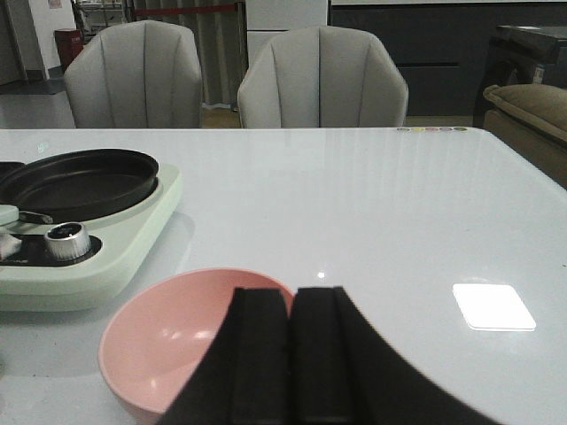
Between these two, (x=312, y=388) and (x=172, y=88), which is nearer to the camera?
(x=312, y=388)

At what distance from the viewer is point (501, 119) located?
5.112ft

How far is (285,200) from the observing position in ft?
1.960

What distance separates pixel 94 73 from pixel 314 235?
1329 millimetres

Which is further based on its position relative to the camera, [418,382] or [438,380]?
[438,380]

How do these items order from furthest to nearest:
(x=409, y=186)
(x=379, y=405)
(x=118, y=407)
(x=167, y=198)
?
(x=409, y=186) > (x=167, y=198) > (x=118, y=407) > (x=379, y=405)

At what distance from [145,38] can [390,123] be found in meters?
0.942

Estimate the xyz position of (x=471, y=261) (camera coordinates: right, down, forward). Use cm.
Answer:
(19.8, 6.2, 45.4)

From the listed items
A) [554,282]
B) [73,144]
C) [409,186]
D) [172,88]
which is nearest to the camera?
[554,282]

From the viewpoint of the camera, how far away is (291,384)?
0.080 metres

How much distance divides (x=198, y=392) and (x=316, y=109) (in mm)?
1297

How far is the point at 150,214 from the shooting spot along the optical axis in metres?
0.438

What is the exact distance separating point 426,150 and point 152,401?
63.0 centimetres

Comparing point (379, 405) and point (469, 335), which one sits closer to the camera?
point (379, 405)

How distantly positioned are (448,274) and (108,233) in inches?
12.98

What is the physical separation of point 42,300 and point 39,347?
0.131 ft

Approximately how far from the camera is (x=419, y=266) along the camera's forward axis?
450 mm

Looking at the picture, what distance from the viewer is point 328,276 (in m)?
0.436

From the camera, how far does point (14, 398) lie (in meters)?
0.312

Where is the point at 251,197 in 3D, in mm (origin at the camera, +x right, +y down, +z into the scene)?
(-42, -7, 612)

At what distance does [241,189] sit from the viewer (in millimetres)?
638

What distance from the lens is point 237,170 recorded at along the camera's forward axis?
0.703 meters

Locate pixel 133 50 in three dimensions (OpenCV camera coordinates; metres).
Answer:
(-0.526, -0.543, 1.568)
